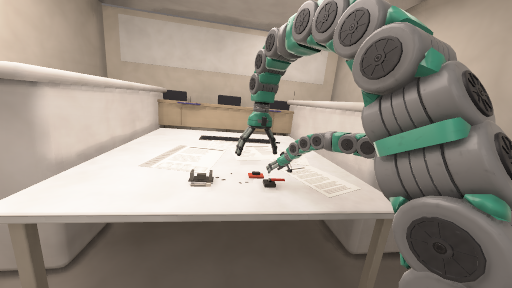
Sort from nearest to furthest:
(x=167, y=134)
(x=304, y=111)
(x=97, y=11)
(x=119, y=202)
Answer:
(x=119, y=202), (x=167, y=134), (x=304, y=111), (x=97, y=11)

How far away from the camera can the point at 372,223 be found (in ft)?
5.102

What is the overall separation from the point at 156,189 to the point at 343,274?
1.486 meters

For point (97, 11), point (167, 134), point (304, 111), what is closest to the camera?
point (167, 134)

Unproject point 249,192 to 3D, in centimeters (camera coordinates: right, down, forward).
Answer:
(-3.5, 26.5, 102.5)

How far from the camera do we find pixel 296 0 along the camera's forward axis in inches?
102.99

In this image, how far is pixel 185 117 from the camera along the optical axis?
2.880 meters

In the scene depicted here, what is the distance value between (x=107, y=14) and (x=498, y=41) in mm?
5074

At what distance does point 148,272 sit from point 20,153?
1.047 metres

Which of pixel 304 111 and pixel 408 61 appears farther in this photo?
pixel 304 111

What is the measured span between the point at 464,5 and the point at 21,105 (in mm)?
3728

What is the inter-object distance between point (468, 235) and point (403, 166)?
0.271 ft

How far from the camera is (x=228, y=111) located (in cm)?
295.6

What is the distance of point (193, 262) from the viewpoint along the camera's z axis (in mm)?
1419

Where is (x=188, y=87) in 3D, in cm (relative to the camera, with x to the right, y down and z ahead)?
(-130.6, -109.3, 363.5)

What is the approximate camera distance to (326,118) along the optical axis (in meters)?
2.096

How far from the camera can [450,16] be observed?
6.741 feet

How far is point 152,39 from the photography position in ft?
10.976

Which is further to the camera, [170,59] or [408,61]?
[170,59]

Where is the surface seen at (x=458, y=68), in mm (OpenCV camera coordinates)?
(223, -83, 207)

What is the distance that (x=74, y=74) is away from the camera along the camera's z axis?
1207 mm

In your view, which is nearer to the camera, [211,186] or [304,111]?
[211,186]

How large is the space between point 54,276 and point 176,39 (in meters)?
3.514
